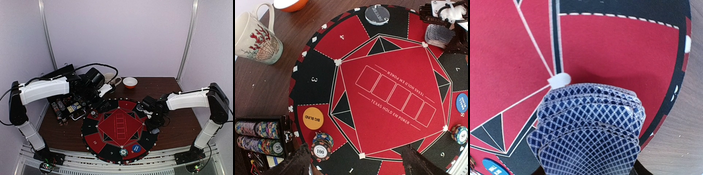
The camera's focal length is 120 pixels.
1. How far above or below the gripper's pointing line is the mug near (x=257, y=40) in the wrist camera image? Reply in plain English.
About 10.4 centimetres up.
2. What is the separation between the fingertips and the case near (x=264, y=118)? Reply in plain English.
The gap is 25.4 centimetres.
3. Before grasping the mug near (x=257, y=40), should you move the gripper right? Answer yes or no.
No
